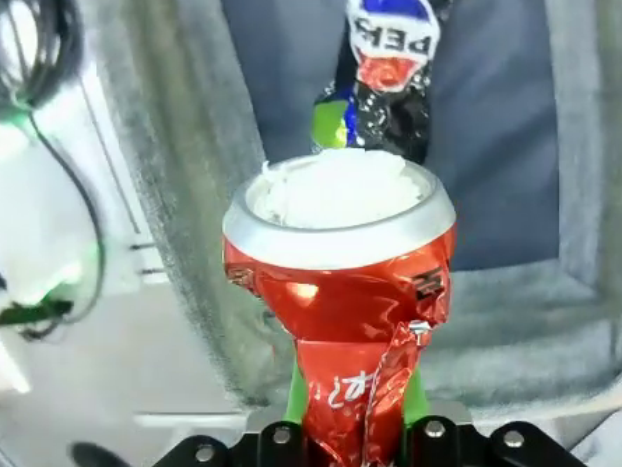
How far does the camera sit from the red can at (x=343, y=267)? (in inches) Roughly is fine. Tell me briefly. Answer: The estimated depth of the red can at (x=343, y=267) from the camera is 4 inches.
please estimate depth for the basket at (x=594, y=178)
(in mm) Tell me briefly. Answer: The basket at (x=594, y=178) lies at roughly 244 millimetres from the camera.
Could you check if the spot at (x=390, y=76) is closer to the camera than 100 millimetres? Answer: no
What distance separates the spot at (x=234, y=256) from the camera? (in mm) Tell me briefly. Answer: Along the camera's viewing axis, the spot at (x=234, y=256) is 107 millimetres out.
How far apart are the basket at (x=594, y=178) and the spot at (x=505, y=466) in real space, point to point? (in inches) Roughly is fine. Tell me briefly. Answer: The distance of the basket at (x=594, y=178) from the spot at (x=505, y=466) is about 8 inches.
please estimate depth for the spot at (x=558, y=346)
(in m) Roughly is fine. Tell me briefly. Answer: In camera coordinates, the spot at (x=558, y=346) has a depth of 0.25 metres.
